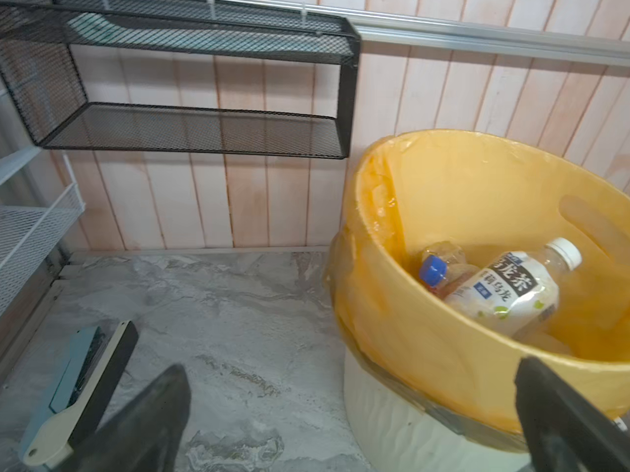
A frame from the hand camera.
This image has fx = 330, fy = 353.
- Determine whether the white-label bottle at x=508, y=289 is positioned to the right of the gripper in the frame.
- yes
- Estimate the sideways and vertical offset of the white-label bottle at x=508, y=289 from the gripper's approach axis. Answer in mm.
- right by 141 millimetres and down by 118 millimetres
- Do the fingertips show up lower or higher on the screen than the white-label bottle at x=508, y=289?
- lower
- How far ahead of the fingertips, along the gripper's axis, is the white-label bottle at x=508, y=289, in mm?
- 164 millimetres
